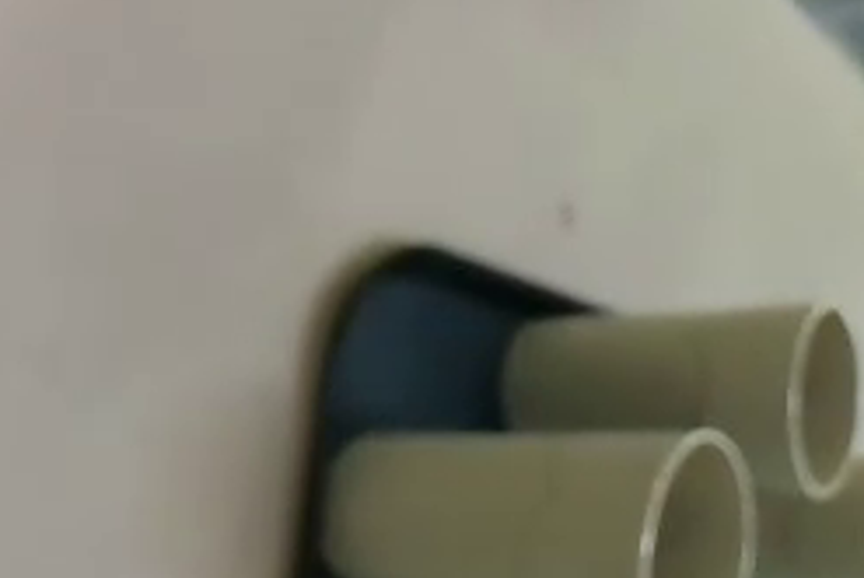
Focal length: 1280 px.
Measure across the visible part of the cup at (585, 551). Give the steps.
Physical size ≈ 17.2 cm
Edges: (323, 551), (750, 551)
Apparent size = 750 − 323 = 427 px
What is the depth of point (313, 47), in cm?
51.1
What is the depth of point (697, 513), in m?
0.494
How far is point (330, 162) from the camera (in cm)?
52.2
